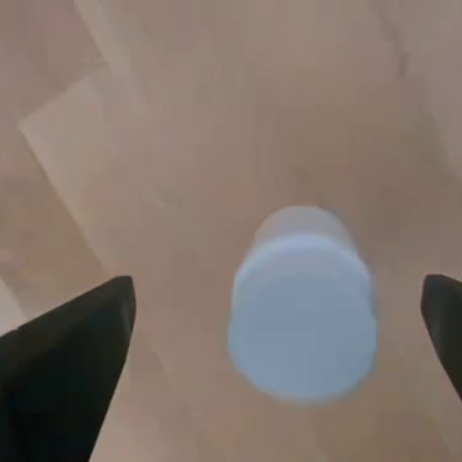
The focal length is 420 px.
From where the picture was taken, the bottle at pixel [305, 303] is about 10 cm away.
